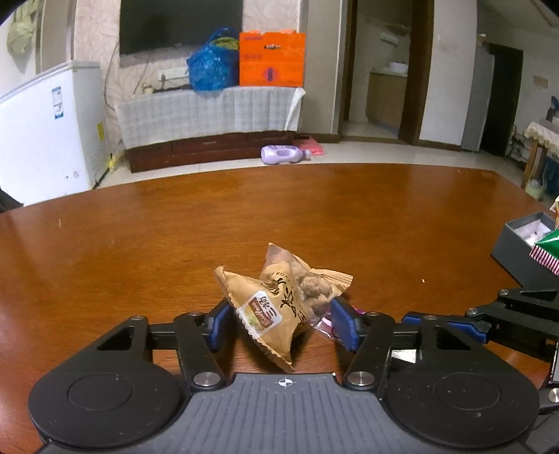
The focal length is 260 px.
(1) Out of the spot at <376, 23> and the wooden table located at <175, 251>, which one is the farther away?
Solution: the spot at <376, 23>
(2) Estimate depth: the spot at <324, 38>.
Solution: approx. 171 centimetres
(3) Find the real distance, not the image one, between the wooden table located at <175, 251> and the spot at <324, 38>.
Solution: approx. 230 centimetres
(4) Estimate the camera's range to the spot at <417, 70>.
Solution: approx. 215 centimetres
(5) What's the range from the camera to the spot at <136, 110>?
Solution: approx. 138 centimetres
(6) Which is farther away in this picture, the spot at <130, 154> or the spot at <425, 162>?
Solution: the spot at <425, 162>
(7) Please compute the straight-line distance between the spot at <425, 162> and the spot at <136, 110>.
Solution: approx. 244 centimetres
